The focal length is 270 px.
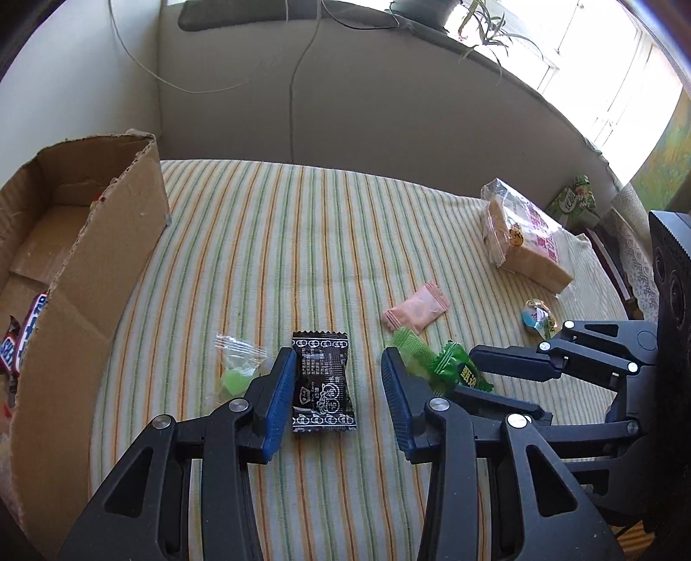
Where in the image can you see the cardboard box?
(108, 241)

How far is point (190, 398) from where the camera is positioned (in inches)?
3.98

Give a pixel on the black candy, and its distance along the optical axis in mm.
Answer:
(321, 384), 113 mm

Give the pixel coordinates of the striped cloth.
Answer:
(281, 241)

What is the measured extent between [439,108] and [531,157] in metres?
0.350

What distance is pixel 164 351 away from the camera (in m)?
0.109

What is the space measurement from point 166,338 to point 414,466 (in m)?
0.141

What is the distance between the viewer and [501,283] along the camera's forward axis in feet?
0.647

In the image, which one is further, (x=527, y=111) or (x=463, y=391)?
(x=527, y=111)

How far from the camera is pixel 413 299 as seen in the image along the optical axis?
0.522ft

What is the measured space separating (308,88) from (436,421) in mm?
539

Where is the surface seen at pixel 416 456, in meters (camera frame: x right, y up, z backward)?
(0.022, -0.050, -0.065)

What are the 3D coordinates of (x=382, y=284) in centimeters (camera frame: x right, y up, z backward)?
(2.6, 0.1, -16.4)

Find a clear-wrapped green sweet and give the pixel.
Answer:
(238, 371)

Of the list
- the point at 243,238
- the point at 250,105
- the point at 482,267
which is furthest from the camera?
the point at 250,105

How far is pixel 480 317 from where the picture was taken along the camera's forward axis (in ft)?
0.559

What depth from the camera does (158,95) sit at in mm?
345

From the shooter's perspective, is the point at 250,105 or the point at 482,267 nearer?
the point at 482,267

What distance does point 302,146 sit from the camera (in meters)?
0.504

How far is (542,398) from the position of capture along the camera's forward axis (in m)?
0.145

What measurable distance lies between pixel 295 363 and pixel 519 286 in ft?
0.674
